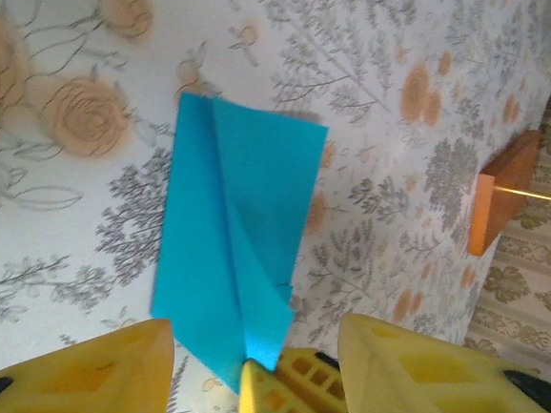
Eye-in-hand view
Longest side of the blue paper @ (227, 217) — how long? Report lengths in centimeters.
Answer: 14 cm
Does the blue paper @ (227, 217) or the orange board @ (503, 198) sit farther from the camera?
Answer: The orange board
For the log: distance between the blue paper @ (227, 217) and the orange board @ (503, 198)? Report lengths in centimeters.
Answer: 48 cm
